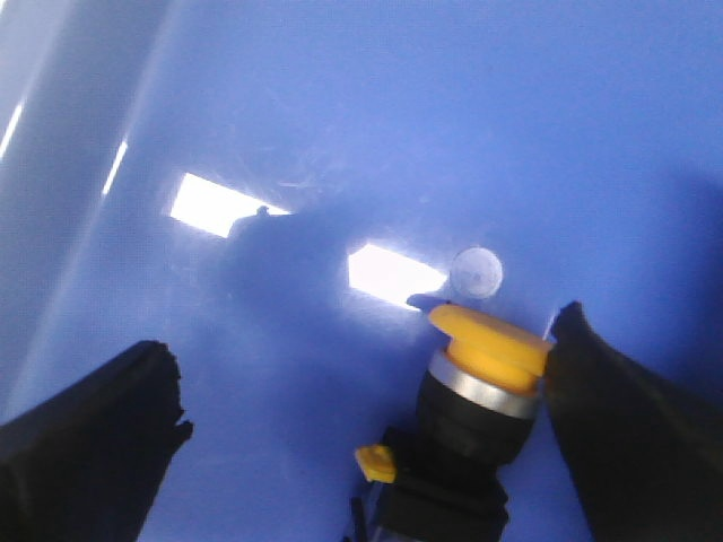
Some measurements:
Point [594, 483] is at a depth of 9.1 cm.
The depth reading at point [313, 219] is 16.1 cm.
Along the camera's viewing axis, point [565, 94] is 16.8 cm out.
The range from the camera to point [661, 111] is 17.0 cm.
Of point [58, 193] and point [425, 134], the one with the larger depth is point [425, 134].
